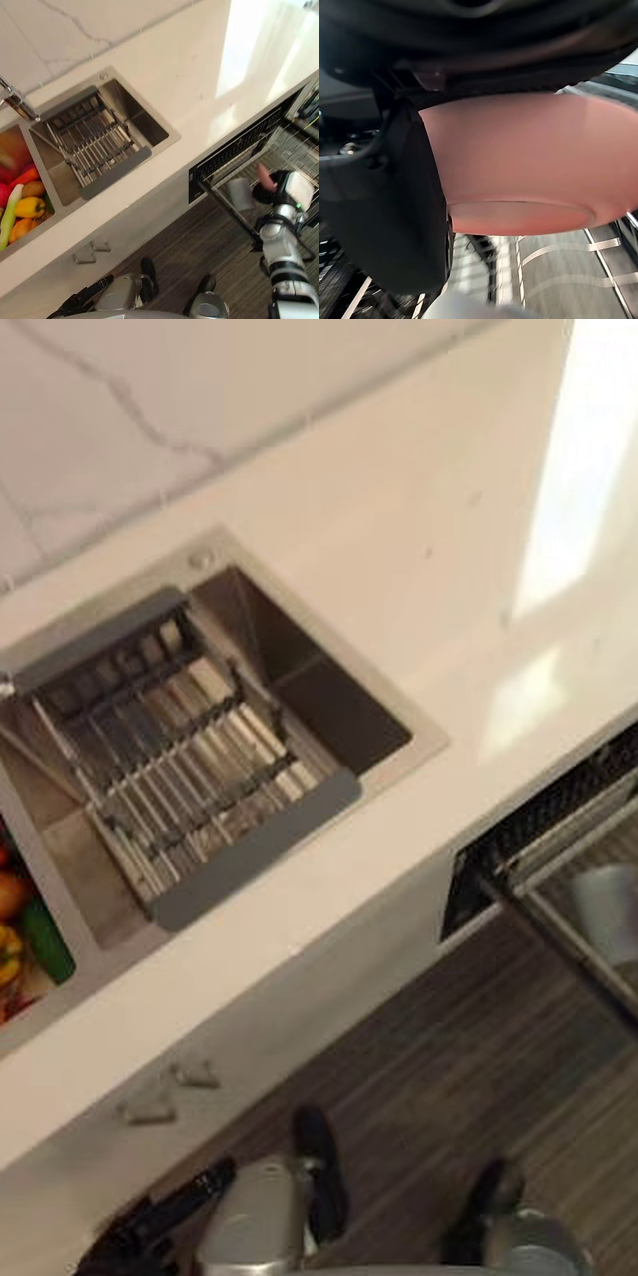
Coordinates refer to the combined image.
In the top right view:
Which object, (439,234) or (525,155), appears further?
(525,155)

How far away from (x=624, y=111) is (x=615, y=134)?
0.01 meters

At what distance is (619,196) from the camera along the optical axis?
0.12m

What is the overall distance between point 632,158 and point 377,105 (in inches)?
4.71

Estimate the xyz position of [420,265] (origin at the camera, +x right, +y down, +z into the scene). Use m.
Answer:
(-0.019, 0.034, 0.064)

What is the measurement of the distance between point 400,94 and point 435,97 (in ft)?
0.06

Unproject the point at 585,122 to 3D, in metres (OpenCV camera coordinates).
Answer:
(0.050, -0.018, 0.098)

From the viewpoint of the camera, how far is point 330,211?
49 mm

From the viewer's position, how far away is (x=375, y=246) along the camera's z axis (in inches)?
2.18

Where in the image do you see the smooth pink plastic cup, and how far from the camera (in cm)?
(543, 153), 10.4 cm

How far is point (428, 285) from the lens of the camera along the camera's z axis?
2.77 inches

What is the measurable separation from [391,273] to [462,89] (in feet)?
0.21

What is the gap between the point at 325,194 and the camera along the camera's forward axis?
47 mm

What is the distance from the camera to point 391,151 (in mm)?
48

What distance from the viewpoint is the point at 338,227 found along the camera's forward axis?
0.05m

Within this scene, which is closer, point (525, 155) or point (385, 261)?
point (385, 261)

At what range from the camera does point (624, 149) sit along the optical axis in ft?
0.35

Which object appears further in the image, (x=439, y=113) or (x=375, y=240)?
(x=439, y=113)
